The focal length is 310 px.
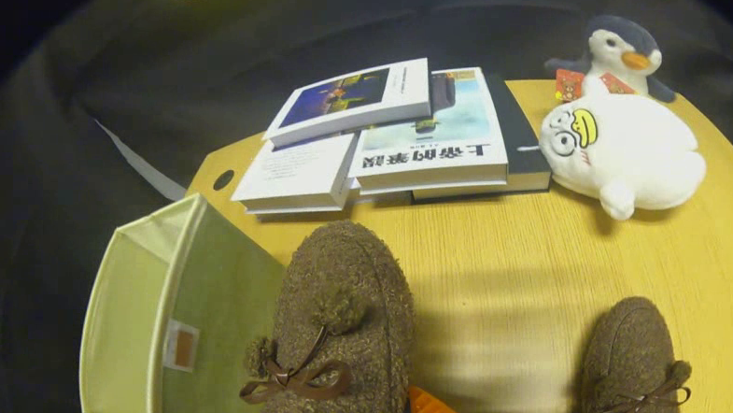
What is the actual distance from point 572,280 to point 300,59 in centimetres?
62.6

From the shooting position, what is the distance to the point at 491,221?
0.308 m

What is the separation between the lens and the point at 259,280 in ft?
0.949

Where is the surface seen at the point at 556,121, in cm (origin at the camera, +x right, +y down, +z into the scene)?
(19.3, -11.5, 27.0)

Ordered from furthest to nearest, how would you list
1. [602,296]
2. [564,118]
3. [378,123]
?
[378,123] → [564,118] → [602,296]

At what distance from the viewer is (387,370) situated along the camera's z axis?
9.8cm

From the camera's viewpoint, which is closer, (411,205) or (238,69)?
(411,205)

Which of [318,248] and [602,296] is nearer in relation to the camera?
[318,248]

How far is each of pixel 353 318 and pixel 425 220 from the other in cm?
24.3

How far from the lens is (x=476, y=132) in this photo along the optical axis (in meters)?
0.306

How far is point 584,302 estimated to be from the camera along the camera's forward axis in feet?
0.702

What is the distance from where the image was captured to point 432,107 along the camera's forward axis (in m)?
0.361

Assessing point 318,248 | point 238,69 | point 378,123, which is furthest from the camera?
point 238,69

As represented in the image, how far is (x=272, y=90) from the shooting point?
0.619 m

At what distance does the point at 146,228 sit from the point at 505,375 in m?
0.408

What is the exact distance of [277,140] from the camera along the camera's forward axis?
1.380 ft

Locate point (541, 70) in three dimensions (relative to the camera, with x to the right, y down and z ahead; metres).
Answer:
(0.313, -0.323, 0.468)

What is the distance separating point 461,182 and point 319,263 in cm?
21.0

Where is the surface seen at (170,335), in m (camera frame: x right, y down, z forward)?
(-0.143, 0.093, 0.167)

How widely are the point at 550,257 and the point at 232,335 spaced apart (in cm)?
31.0

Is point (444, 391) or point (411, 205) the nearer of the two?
point (444, 391)

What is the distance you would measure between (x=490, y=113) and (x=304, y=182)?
0.231 metres

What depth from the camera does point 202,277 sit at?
21.7 cm
